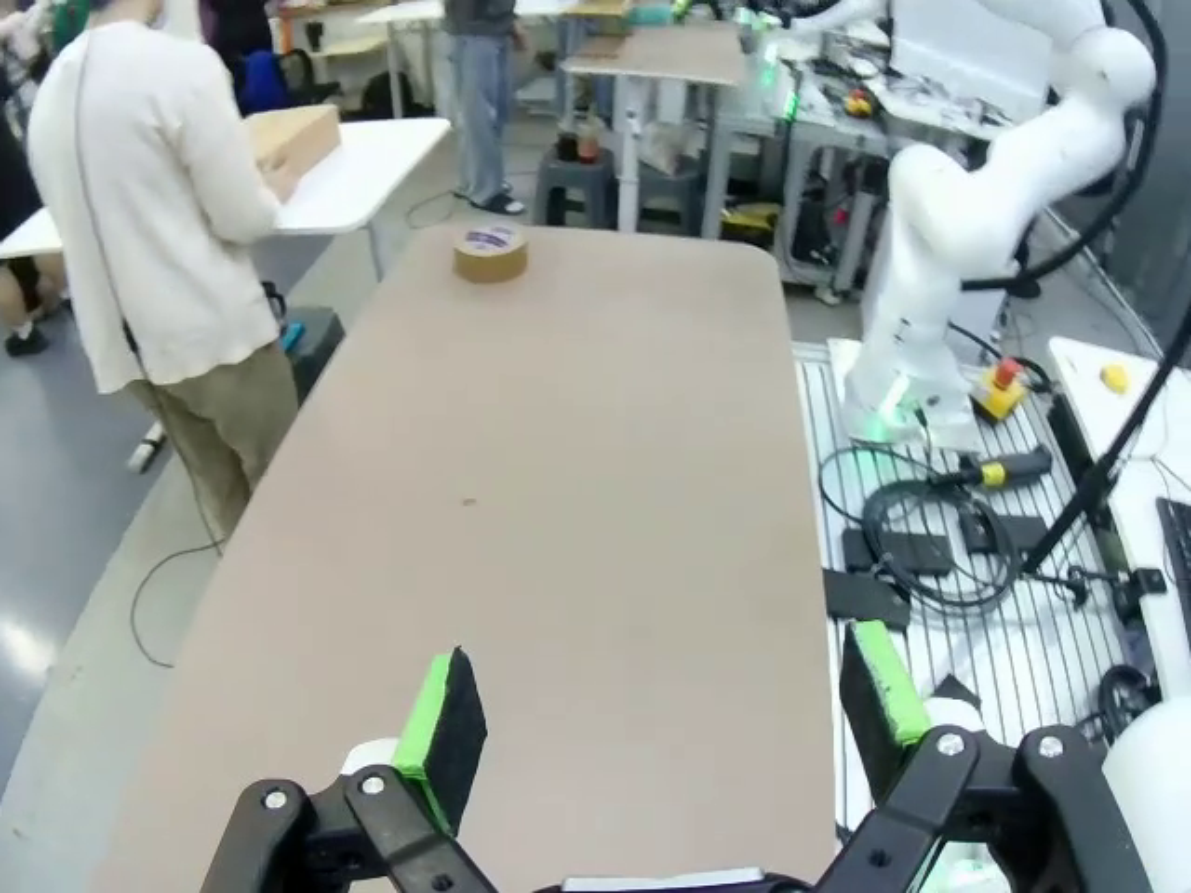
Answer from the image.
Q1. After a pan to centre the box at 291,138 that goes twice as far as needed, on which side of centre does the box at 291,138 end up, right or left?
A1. right

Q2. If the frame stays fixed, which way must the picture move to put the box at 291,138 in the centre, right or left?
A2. right

